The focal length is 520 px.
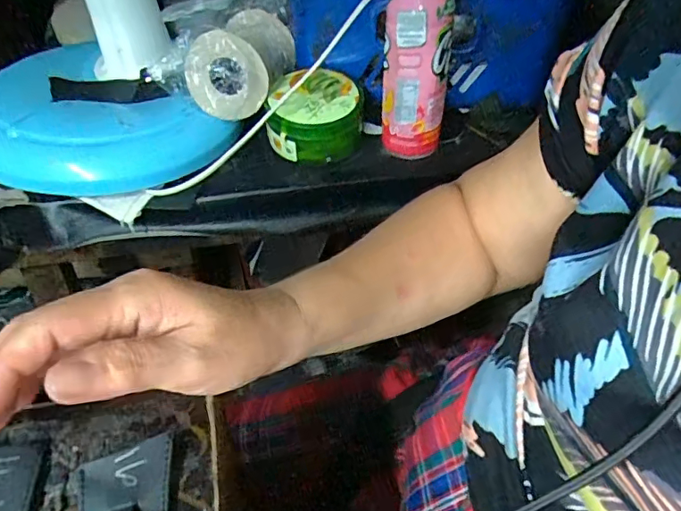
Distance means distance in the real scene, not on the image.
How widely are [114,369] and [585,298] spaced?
19.4 centimetres

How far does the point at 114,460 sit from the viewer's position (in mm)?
224

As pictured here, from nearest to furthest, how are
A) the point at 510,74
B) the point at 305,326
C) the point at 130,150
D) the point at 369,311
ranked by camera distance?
1. the point at 305,326
2. the point at 369,311
3. the point at 130,150
4. the point at 510,74

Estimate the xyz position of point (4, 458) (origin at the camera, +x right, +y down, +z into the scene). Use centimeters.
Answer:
(-14.6, 8.8, 22.3)

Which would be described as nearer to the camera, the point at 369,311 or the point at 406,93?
the point at 369,311

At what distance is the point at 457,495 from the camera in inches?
11.87

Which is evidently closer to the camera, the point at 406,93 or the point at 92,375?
the point at 92,375

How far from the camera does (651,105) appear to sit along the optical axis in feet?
0.67

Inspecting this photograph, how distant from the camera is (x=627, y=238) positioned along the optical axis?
8.24 inches

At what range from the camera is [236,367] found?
0.23 metres

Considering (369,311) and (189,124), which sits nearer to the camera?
(369,311)

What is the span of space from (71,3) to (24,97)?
325mm

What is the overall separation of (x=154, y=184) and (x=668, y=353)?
0.46 m

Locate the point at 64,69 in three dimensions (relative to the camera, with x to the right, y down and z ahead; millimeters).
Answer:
(-325, -220, 609)

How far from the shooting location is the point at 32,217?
526 millimetres

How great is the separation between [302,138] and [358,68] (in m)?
0.11

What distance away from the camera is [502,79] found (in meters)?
0.57

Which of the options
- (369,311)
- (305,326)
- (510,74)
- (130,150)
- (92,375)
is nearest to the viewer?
(92,375)

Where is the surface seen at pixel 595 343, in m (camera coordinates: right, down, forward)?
(0.107, 0.037, 0.220)

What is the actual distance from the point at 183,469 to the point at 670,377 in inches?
7.92

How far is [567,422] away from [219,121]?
450mm

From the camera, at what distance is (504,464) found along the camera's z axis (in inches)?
10.66

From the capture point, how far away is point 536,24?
20.87 inches
